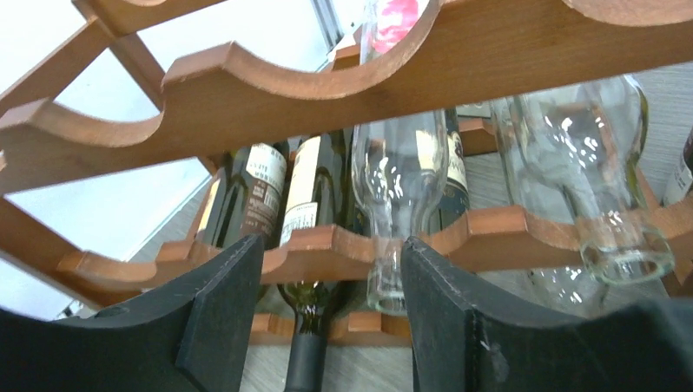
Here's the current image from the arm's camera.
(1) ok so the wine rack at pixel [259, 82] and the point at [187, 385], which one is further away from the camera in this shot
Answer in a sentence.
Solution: Of the two, the wine rack at pixel [259, 82] and the point at [187, 385], the farther is the wine rack at pixel [259, 82].
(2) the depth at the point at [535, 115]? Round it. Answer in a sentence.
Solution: From where the picture was taken, the point at [535, 115] is about 20 centimeters away.
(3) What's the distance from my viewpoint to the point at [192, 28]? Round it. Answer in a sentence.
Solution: From where the picture was taken, the point at [192, 28] is about 55 centimeters away.
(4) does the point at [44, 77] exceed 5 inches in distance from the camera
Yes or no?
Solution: yes
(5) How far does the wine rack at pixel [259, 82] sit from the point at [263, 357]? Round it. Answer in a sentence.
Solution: The 3D distance between the point at [263, 357] and the wine rack at pixel [259, 82] comes to 28 centimeters.
